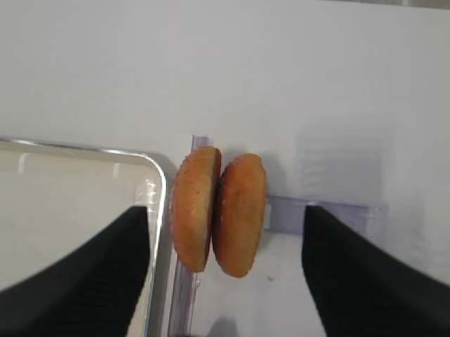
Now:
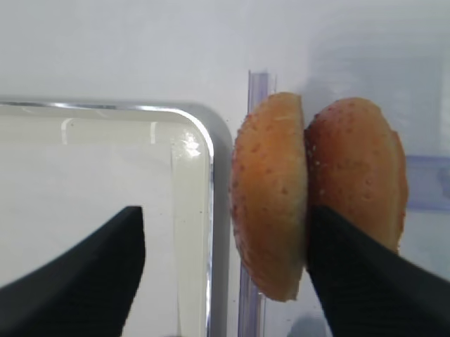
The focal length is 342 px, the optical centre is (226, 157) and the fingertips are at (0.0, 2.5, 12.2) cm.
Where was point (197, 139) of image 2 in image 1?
[155, 178]
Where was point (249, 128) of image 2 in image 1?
[185, 162]
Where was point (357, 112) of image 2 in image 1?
[246, 159]
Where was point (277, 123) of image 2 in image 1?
[201, 159]
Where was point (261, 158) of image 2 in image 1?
[189, 176]
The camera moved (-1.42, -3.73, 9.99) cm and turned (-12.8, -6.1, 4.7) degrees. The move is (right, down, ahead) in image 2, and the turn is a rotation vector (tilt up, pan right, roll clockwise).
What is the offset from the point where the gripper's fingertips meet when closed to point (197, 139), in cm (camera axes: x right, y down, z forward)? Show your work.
Match in image 1: (155, 178)
Lens distortion: small
With the camera's turn undone = (155, 178) rotated by (12.8, 6.1, -4.7) degrees = (191, 106)
Parallax in y = 106 - 139 = -33 px
Pixels from centre = 106 - 157 = -51 px
Depth = (focal length × move down - pixels from centre × move ahead) / parallax = (342 × (-3.73) - (-51) × 9.99) / (-33) = (-1275.66 - (-509.49)) / (-33) = -766.17 / (-33) = 23.2 cm
Right of the camera = (x - centre x) × depth / focal length = (197 - 226) × 23.2 / 342 = -2.0 cm
Down from the camera = (y - centre y) × depth / focal length = (139 - 157) × 23.2 / 342 = -1.2 cm
Offset = (right, down, depth) - fingertips = (-2.0, -1.2, 23.2) - (0.0, 2.5, 12.2) = (-2.0, -3.7, 11.0) cm
Between the fingers? no
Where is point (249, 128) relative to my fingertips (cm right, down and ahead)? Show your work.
Match in image 1: (185, 162)
Lens distortion: small
With the camera's turn undone = (185, 162) rotated by (12.8, 6.1, -4.7) degrees = (219, 87)
Parallax in y = 87 - 128 = -41 px
Pixels from centre = 87 - 157 = -70 px
Depth = (focal length × move down - pixels from centre × move ahead) / parallax = (342 × (-3.73) - (-70) × 9.99) / (-41) = (-1275.66 - (-699.3)) / (-41) = -576.36 / (-41) = 14.1 cm
Right of the camera = (x - centre x) × depth / focal length = (249 - 226) × 14.1 / 342 = 0.9 cm
Down from the camera = (y - centre y) × depth / focal length = (128 - 157) × 14.1 / 342 = -1.2 cm
Offset = (right, down, depth) - fingertips = (0.9, -1.2, 14.1) - (0.0, 2.5, 12.2) = (0.9, -3.7, 1.9) cm
Between the fingers? no
